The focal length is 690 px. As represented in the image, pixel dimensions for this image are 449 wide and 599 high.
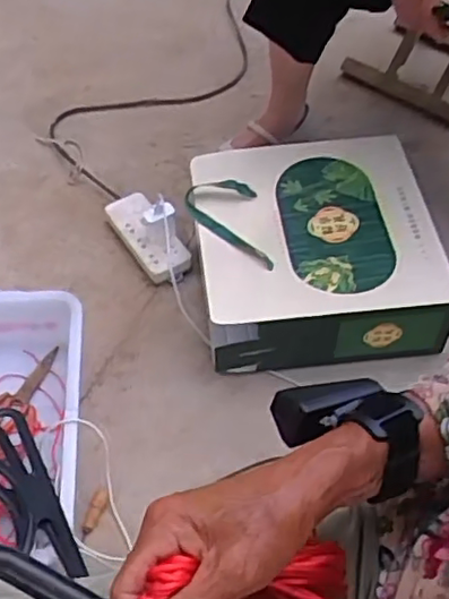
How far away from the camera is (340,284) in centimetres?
102.2

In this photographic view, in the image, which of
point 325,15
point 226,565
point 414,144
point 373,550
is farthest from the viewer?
point 414,144

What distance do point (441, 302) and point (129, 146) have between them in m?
0.719

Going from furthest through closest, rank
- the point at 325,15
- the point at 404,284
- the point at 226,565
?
the point at 325,15
the point at 404,284
the point at 226,565

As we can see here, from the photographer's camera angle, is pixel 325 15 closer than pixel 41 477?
No

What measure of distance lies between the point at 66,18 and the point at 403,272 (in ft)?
3.743

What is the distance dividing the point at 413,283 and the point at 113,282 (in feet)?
1.640

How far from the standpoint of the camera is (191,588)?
327 millimetres

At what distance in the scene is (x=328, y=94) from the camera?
1492 mm

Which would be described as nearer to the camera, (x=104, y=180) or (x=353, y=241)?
(x=353, y=241)

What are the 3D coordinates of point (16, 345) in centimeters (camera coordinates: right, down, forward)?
(-33.4, 7.5, 109.2)

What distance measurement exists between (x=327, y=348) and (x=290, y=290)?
105 millimetres

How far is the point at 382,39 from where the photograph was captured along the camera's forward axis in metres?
1.597

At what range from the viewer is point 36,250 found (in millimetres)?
1215

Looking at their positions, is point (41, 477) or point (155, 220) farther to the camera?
point (155, 220)

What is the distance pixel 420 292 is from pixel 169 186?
578mm

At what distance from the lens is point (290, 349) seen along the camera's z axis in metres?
1.024

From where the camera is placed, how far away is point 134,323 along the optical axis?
1.131 metres

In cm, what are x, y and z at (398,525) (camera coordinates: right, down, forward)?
(11.5, 15.0, 45.2)

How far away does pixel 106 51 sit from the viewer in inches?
62.40

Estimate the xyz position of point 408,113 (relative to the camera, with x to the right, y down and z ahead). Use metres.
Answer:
(0.363, -0.362, 1.441)

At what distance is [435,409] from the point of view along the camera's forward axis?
0.399 m

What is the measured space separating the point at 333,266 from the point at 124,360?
0.349 meters
